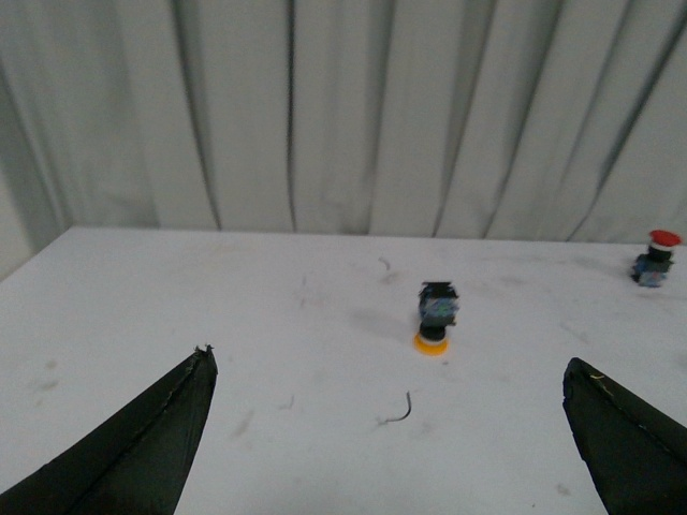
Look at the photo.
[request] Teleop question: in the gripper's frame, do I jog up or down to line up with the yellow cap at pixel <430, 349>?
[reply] Down
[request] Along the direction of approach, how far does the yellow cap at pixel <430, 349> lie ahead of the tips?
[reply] 28.3 centimeters
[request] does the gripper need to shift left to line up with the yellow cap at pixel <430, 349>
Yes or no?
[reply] No
